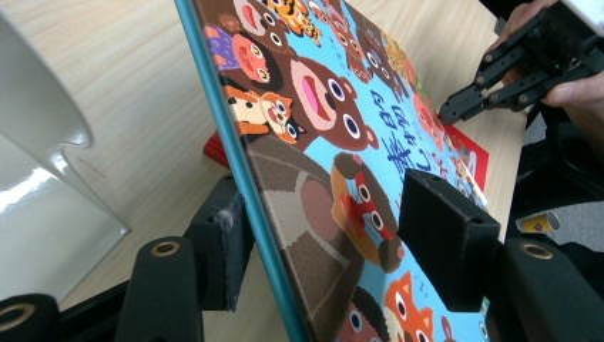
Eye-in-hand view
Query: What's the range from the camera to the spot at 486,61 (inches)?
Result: Its depth is about 11in.
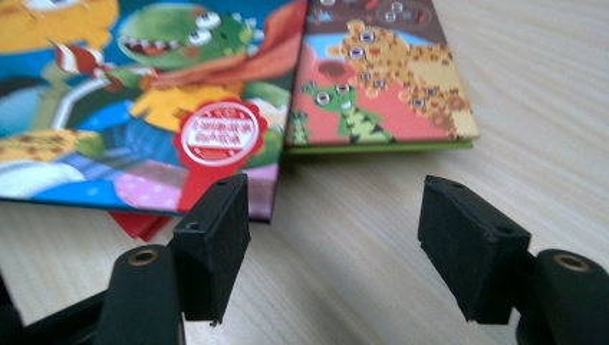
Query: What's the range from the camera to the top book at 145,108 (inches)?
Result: Its depth is about 5in.
